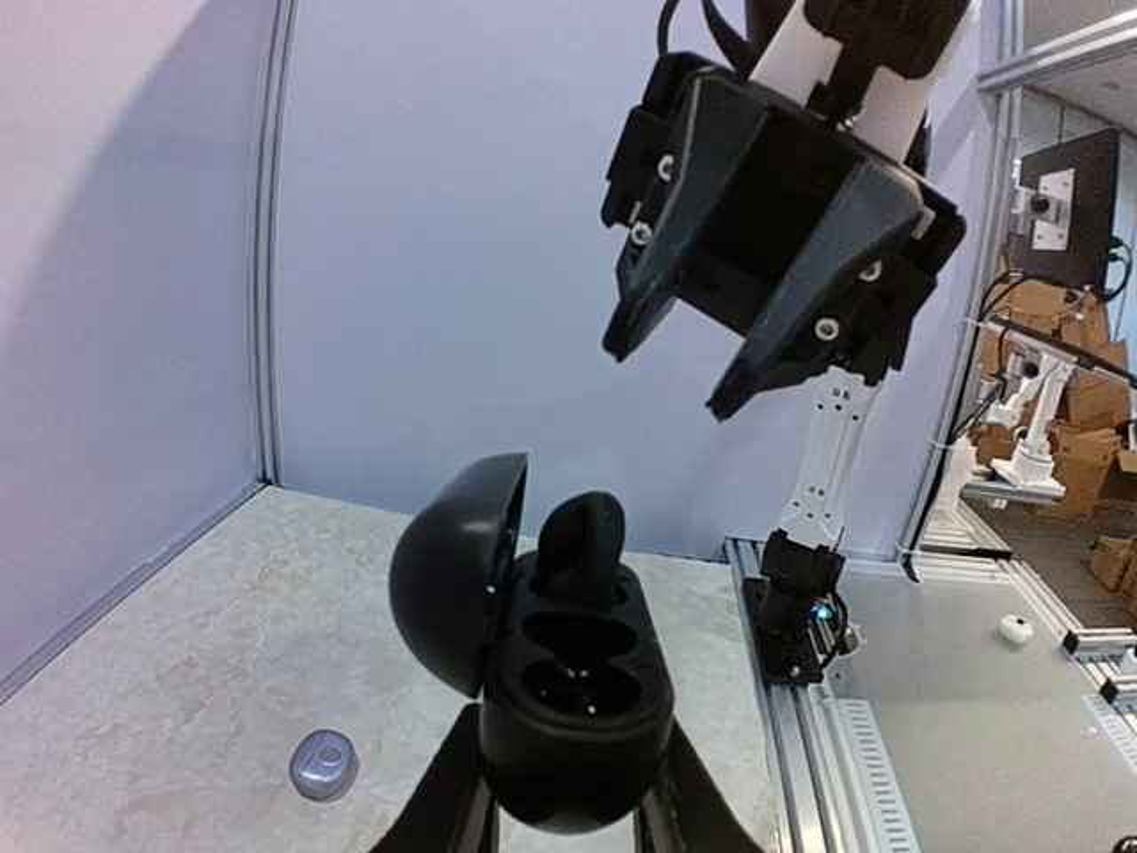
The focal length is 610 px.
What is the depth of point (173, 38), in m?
0.52
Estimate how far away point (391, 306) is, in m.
0.83
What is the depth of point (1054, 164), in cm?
61.1
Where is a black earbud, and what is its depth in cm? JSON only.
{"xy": [581, 534], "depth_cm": 10.5}
